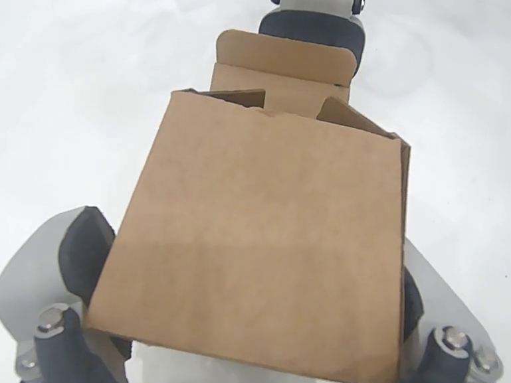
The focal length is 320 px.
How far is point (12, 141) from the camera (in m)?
0.194
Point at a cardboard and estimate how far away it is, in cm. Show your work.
Location: (260, 240)
Edge pixels: (141, 176), (402, 228)
Span in the image = √((402 − 141)² + (228 − 176)²) = 266 px
True span ≈ 8.2 cm
Distance = focal length × true span / span in the image = 320 × 8.2 / 266 = 9.9 cm
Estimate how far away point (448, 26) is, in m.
0.243
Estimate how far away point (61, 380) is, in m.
0.068
